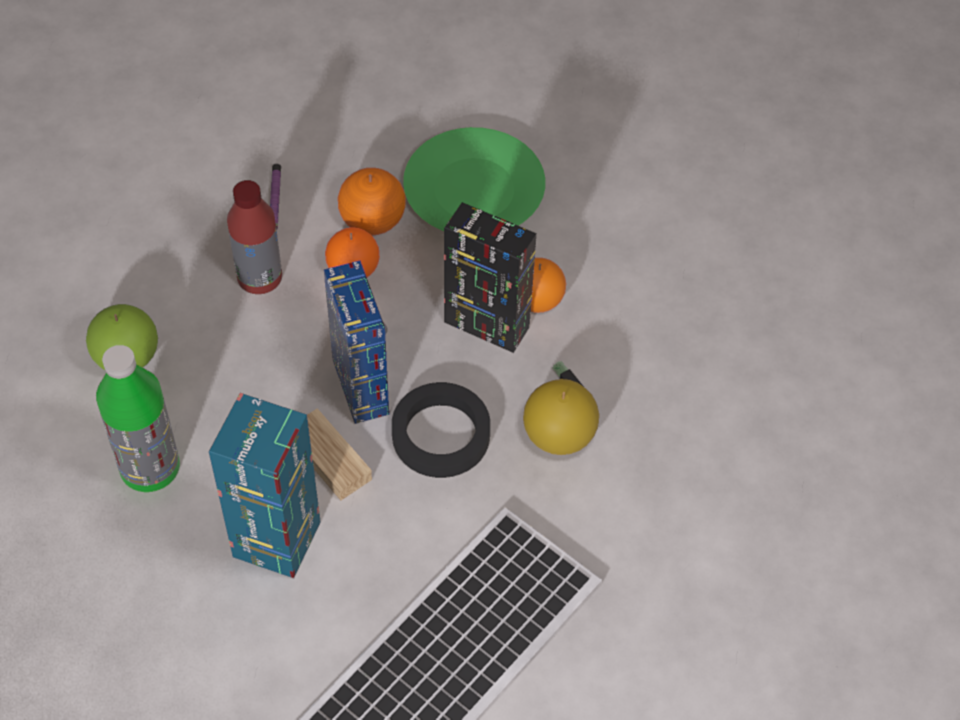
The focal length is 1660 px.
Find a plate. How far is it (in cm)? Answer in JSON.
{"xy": [474, 176], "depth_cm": 200.5}
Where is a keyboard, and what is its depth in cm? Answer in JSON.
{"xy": [465, 631], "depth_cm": 165.9}
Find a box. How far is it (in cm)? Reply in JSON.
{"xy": [357, 341], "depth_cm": 168.3}
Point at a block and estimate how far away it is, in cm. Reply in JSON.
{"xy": [335, 458], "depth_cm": 176.2}
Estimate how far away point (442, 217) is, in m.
1.960
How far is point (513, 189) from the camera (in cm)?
199.4
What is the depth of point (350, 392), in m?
1.770
